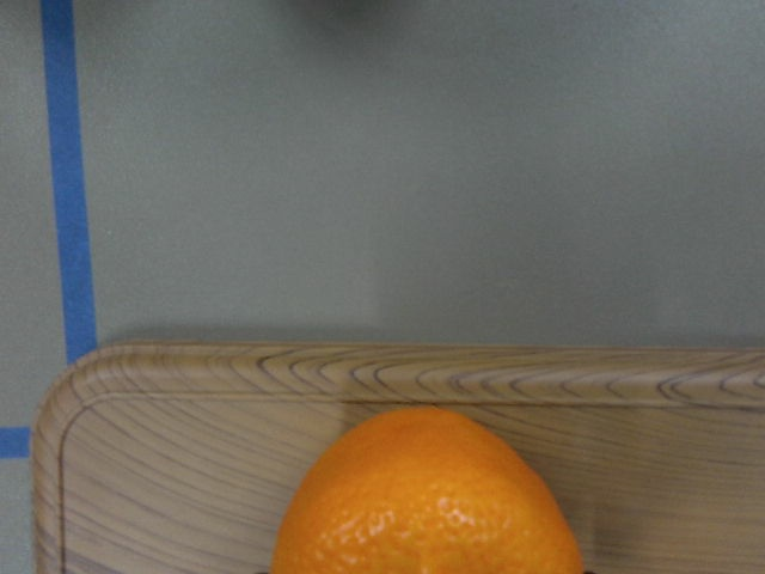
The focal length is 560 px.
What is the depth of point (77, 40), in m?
0.167
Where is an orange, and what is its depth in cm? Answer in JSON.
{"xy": [418, 490], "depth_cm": 11.6}
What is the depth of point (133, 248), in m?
0.170
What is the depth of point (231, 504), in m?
0.158
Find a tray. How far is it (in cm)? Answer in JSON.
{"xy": [173, 449], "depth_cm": 15.9}
